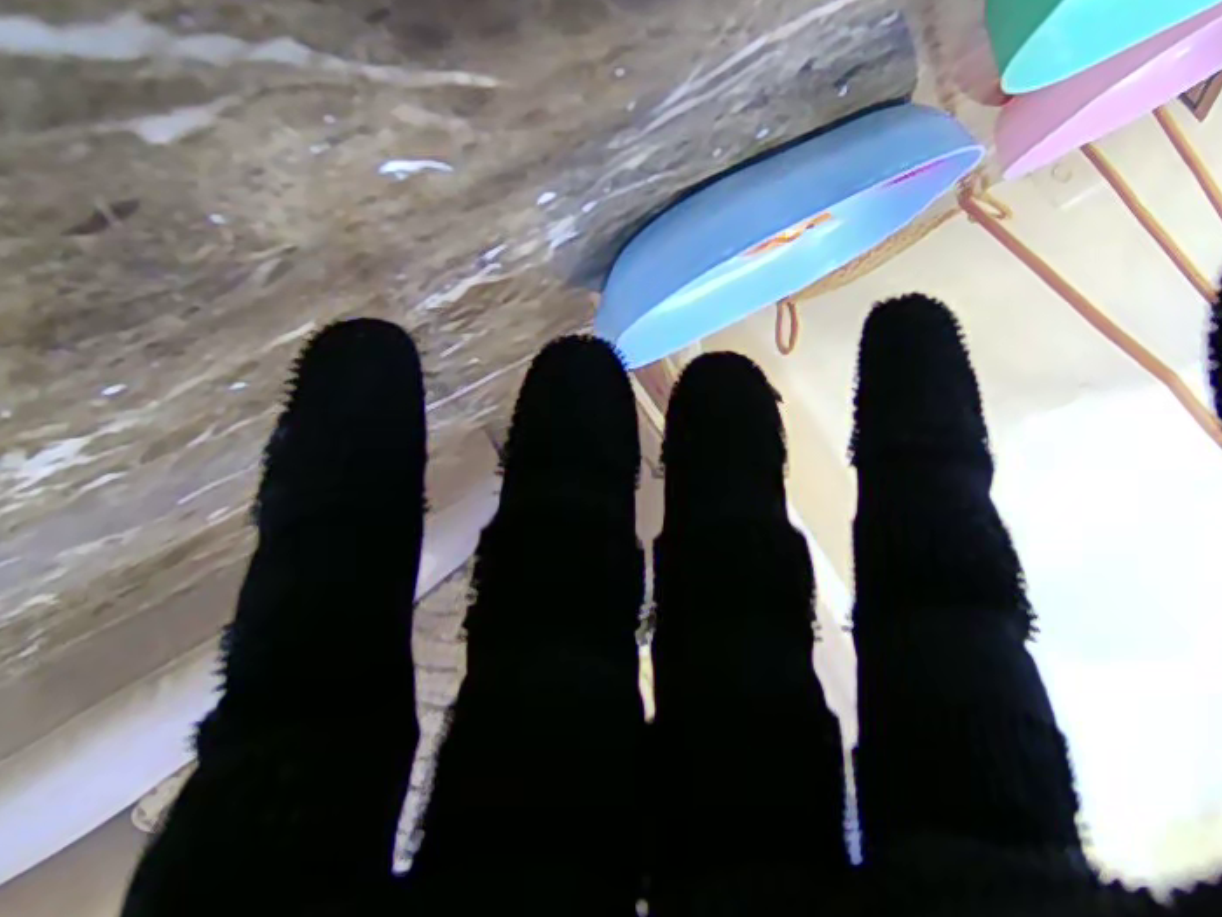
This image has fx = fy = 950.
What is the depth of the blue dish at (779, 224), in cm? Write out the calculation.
True size ≈ 12.0 cm
Edge pixels: (594, 317), (967, 130)
Apparent size = √((967 - 594)² + (317 - 130)²) = 417 px
Distance from the camera = focal length × true size / apparent size = 950 × 12.0 / 417 = 27.3 cm
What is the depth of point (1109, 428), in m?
0.65
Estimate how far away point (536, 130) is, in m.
0.18
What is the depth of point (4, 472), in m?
0.20
